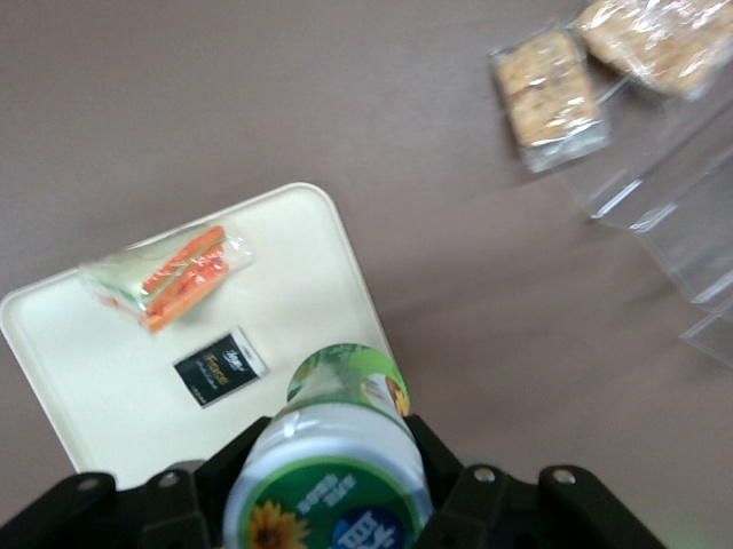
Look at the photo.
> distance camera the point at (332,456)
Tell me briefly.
The depth of the point at (332,456) is 10.3 cm.
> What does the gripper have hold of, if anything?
A white and green container
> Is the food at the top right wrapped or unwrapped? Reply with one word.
Wrapped
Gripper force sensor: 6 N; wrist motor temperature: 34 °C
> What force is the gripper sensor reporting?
6 N
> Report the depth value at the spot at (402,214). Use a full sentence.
The distance between the lens and the spot at (402,214) is 42.1 cm.
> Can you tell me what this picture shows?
A black gripper holds a white and green container with a sunflower on its label above a brownish surface, where a white tray carries a wrapped sandwich-like item and a small dark packet, with more wrapped food and clear plastic pieces nearby.
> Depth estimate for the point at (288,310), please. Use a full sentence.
The distance from the camera to the point at (288,310) comes out to 44.5 cm.
